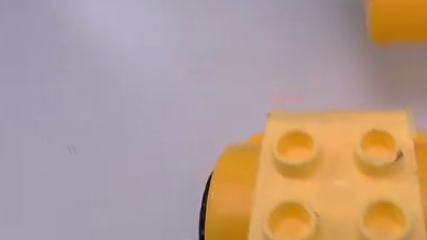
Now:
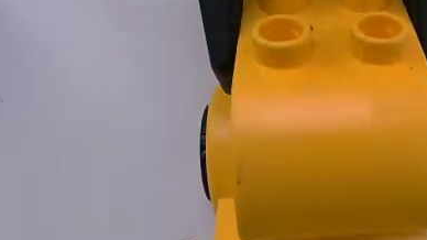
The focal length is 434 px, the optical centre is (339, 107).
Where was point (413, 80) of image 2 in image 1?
moved
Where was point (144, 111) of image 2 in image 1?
hidden
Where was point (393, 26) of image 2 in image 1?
moved
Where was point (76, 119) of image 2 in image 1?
[146, 179]
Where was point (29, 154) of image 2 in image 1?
[94, 217]
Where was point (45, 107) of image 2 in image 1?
[116, 159]
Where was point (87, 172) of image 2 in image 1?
out of view
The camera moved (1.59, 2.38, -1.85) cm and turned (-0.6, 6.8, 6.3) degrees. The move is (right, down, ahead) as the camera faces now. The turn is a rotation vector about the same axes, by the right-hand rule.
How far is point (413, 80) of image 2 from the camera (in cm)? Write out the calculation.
Match in image 1: it moved, so can't triangulate
Estimated depth ~ 7.0 cm
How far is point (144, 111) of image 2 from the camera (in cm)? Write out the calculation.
Match in image 1: hidden, so can't triangulate
Estimated depth ~ 14.5 cm
